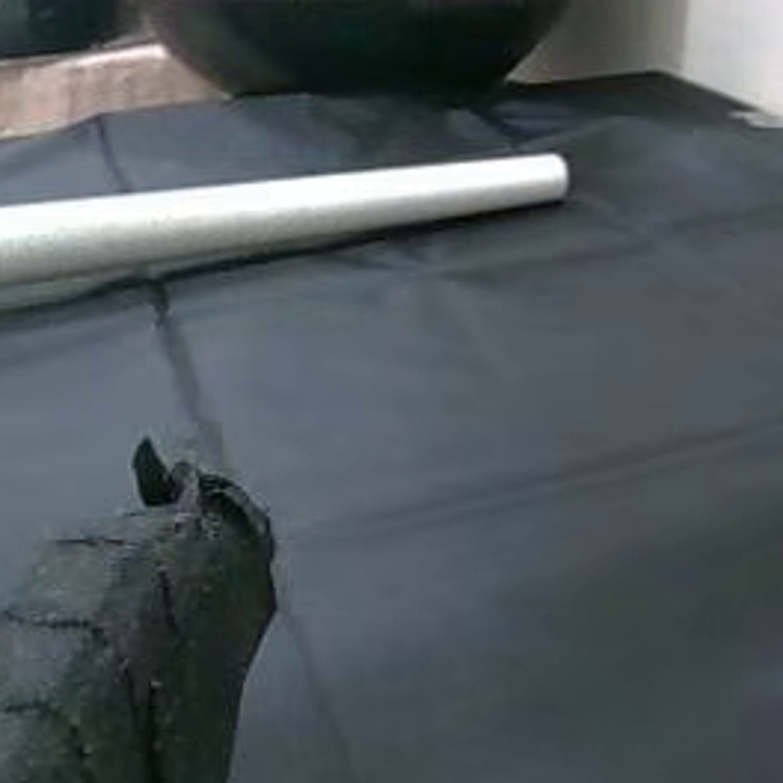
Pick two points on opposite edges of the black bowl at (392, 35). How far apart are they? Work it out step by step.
Real size ≈ 28.7 cm
Opposite edges: (143, 12), (532, 48)
Size in pixels = √((532 - 143)² + (48 - 12)²) = 391 px
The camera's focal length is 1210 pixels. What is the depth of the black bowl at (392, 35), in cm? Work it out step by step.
Depth = focal length · real size / size in pixels = 1210 · 28.7 / 391 = 88.8 cm
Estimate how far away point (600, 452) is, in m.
0.419
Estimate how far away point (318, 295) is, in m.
0.543
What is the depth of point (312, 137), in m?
0.773
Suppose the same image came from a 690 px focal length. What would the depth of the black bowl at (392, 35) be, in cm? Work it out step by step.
Depth = focal length · real size / size in pixels = 690 · 28.7 / 391 = 50.6 cm
